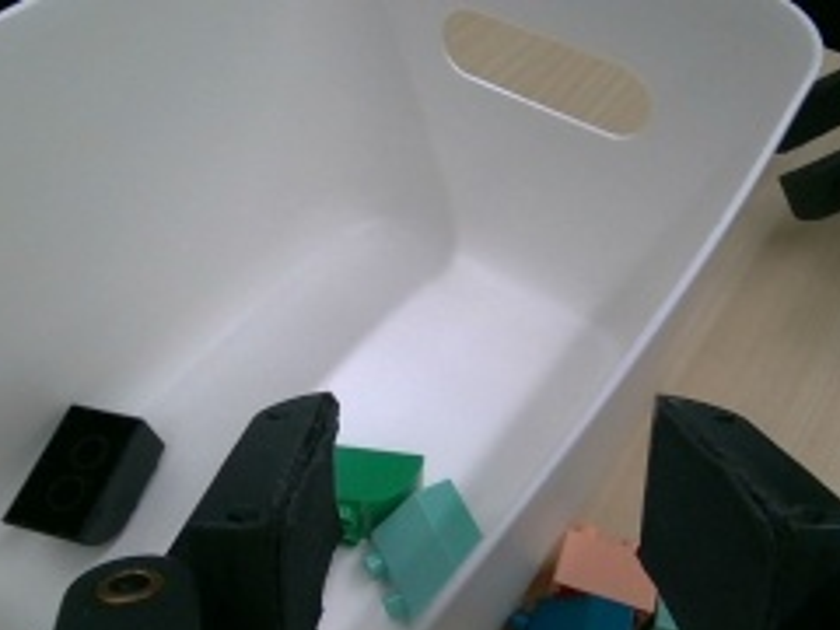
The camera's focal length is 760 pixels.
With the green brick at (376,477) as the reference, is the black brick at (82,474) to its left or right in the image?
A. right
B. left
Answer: B
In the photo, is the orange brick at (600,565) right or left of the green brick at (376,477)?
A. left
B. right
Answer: B
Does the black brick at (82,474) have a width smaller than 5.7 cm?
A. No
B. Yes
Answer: B
